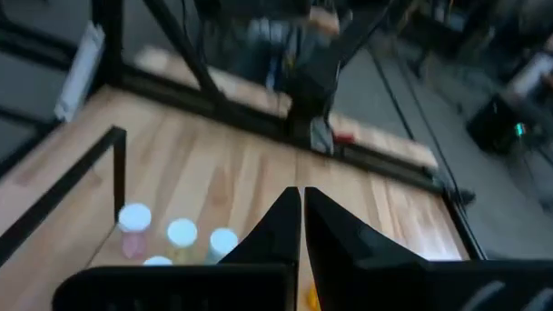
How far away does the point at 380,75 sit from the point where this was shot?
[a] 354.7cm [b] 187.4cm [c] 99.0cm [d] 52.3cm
[a] 354.7cm
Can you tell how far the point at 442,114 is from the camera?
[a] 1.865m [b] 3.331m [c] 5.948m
[b] 3.331m
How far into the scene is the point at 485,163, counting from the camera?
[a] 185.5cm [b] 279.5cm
[b] 279.5cm
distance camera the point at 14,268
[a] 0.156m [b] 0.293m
[b] 0.293m
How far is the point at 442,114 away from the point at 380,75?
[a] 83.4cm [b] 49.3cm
[a] 83.4cm
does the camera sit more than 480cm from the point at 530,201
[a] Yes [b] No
[b] No
